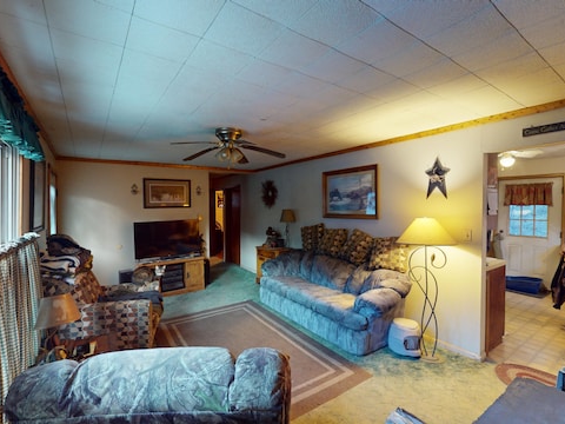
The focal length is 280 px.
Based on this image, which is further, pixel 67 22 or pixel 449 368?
pixel 449 368

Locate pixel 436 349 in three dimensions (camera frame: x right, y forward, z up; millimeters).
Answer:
(1676, 3059, -1497)

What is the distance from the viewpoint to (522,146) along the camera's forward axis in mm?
2496

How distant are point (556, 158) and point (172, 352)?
22.0 feet

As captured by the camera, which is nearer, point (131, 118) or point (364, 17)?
point (364, 17)

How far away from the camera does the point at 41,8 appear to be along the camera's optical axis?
1.16 meters

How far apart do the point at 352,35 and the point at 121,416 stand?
1.81 metres

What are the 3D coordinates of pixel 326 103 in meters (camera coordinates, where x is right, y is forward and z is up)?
(0.36, 2.29, 0.89)

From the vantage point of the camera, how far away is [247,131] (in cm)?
309

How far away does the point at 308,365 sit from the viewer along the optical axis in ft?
8.92

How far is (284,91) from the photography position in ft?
6.73

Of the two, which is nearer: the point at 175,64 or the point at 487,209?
the point at 175,64

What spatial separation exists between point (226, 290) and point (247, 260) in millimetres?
1479

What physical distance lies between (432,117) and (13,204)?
145 inches

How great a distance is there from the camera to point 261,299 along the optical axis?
14.5ft

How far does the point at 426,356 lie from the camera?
2888 millimetres

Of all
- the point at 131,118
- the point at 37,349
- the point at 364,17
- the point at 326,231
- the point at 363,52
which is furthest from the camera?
the point at 326,231

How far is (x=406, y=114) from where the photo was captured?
2601 millimetres

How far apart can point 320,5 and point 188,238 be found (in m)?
4.88

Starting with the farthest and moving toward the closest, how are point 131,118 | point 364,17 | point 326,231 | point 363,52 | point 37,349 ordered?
point 326,231 > point 131,118 > point 37,349 > point 363,52 > point 364,17

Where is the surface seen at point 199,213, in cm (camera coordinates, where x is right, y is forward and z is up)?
(-173, 580, -4)

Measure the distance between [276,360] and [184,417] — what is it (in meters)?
0.34

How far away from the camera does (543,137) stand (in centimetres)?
237
